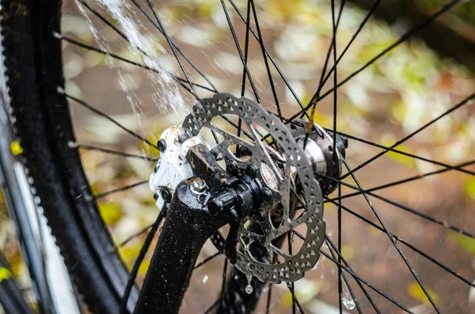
Guess how far the disc brake rotor is from the lens. Report lengths in millimeters. Number only. 715
The disc brake rotor: how long, in millimeters? Number only. 156
